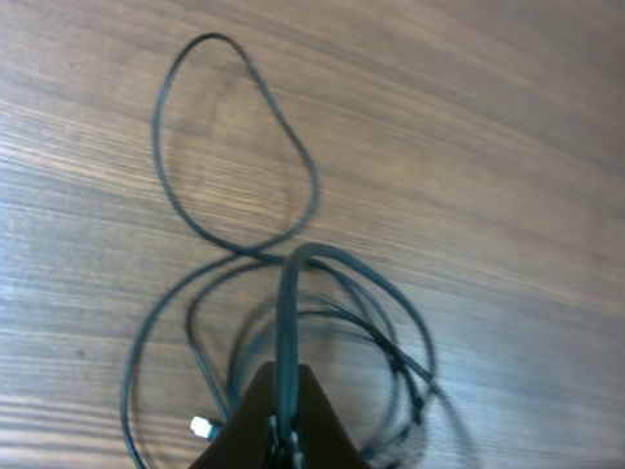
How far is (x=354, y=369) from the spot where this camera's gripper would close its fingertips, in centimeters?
20.0

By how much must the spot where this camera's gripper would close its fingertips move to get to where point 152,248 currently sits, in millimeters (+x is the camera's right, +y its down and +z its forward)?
(-90, -26, 154)

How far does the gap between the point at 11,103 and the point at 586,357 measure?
47.3 centimetres

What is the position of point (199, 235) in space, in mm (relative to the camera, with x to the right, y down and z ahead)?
(-71, 0, 262)

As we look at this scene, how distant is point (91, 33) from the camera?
0.263m

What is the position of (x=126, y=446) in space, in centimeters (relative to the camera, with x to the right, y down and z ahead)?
(-10.0, 11.4, 22.0)

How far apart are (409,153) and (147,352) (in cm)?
24.5

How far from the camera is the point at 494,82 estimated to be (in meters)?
0.411

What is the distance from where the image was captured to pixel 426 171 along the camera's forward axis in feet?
1.148

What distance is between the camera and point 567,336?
0.372 m

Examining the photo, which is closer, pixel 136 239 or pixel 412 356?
pixel 136 239

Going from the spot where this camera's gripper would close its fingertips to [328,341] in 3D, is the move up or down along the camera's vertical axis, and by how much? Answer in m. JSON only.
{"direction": "down", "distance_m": 0.037}

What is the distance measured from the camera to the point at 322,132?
31.7cm

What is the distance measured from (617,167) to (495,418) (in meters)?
0.311

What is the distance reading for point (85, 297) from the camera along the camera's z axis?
228mm

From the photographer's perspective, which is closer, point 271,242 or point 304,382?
point 304,382

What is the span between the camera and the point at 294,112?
12.26 inches

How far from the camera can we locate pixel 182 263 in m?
0.253

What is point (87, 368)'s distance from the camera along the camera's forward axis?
0.221m

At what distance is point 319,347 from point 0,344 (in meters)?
0.180

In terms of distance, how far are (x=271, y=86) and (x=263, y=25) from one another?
2.04 inches

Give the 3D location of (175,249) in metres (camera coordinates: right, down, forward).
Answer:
(-0.084, 0.009, 0.253)

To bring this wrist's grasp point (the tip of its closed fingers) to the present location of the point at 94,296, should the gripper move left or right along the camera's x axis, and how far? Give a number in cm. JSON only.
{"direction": "left", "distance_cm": 11.6}

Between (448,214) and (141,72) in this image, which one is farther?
(448,214)

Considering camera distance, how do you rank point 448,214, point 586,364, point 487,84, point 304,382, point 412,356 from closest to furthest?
point 304,382 → point 412,356 → point 448,214 → point 586,364 → point 487,84

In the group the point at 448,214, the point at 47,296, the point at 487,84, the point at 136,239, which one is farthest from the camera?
the point at 487,84

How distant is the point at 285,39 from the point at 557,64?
12.36 inches
